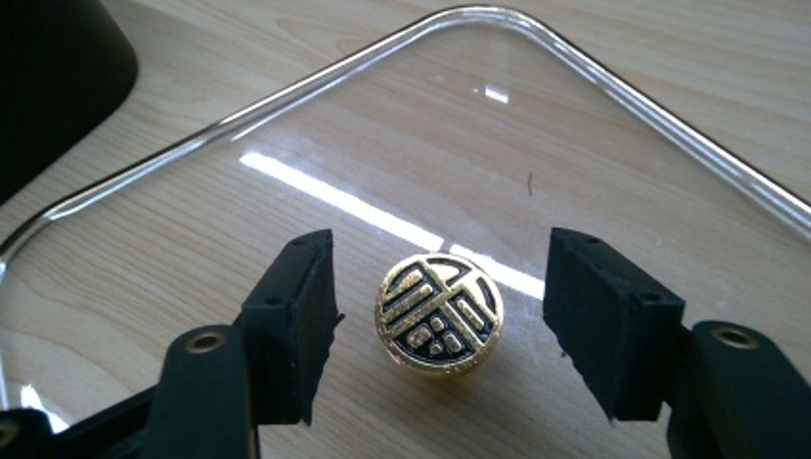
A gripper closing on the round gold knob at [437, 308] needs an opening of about 3 cm.
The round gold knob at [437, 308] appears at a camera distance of 9 cm.
